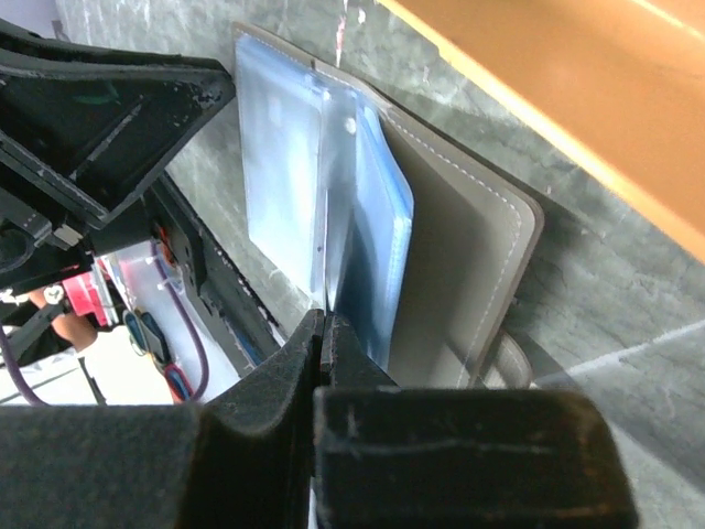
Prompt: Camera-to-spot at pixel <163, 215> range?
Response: 399 mm

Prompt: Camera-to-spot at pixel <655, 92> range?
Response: 73 mm

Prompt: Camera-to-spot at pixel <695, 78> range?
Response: 77 mm

